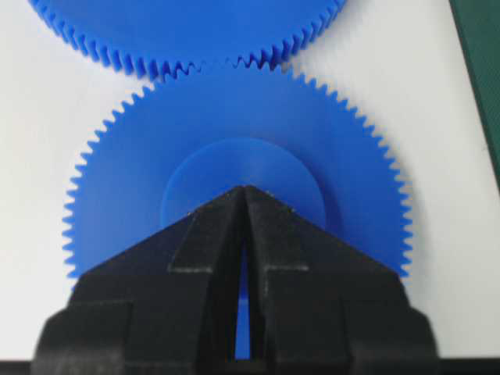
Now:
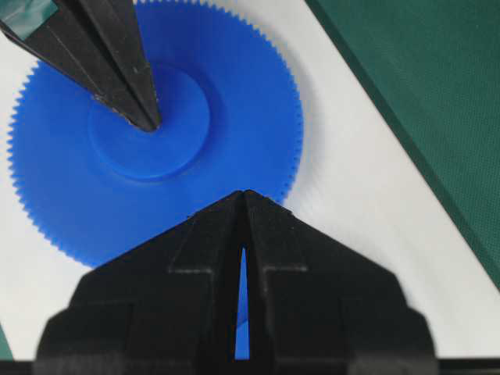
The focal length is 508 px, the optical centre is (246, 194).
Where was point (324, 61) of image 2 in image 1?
out of view
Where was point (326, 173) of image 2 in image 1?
out of view
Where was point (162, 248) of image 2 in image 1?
on the gripper
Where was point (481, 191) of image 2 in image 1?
out of view
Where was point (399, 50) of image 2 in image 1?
out of view
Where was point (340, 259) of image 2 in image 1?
on the gripper
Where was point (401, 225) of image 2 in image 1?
out of view
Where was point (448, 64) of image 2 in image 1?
out of view
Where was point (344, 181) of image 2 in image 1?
out of view
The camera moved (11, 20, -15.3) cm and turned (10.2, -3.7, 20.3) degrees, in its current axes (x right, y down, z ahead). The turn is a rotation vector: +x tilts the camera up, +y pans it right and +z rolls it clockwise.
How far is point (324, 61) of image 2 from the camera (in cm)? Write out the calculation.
Match in image 1: out of view, so can't triangulate
Depth ≈ 27.9 cm
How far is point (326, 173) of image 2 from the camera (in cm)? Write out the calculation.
Match in image 1: out of view, so can't triangulate
Depth ≈ 26.3 cm
